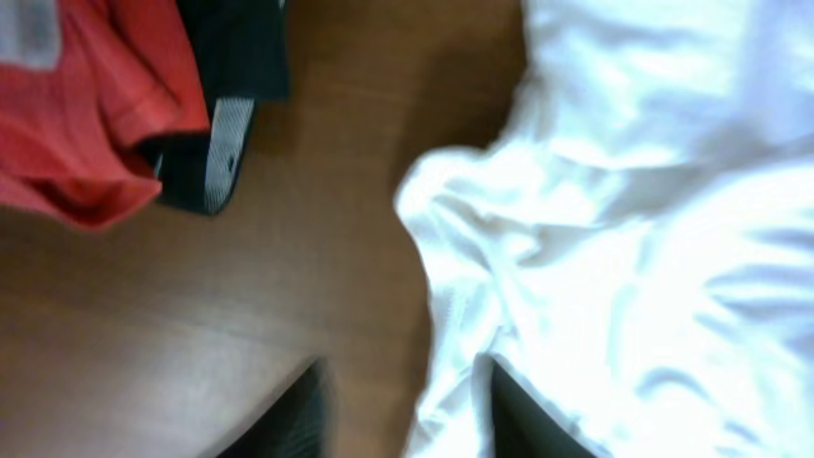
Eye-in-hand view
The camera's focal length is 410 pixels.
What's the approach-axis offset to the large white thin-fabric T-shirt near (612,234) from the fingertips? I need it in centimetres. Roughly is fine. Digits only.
14
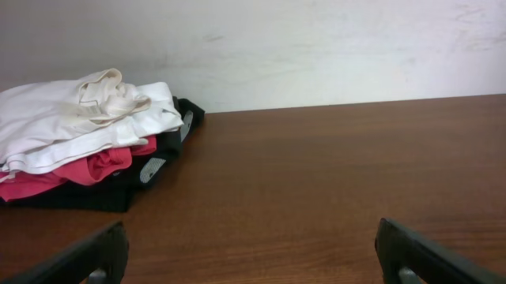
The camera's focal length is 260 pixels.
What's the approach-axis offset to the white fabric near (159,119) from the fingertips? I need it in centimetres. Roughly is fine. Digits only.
29
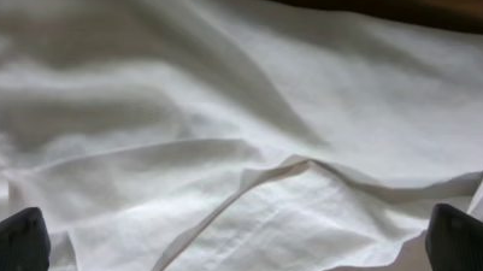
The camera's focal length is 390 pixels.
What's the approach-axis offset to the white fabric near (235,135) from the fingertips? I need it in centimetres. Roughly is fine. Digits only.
7
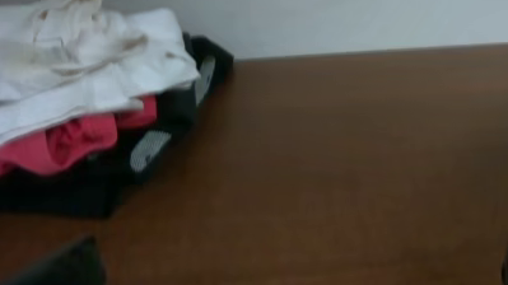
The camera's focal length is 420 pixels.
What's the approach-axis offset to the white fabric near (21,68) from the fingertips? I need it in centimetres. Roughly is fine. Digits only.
24
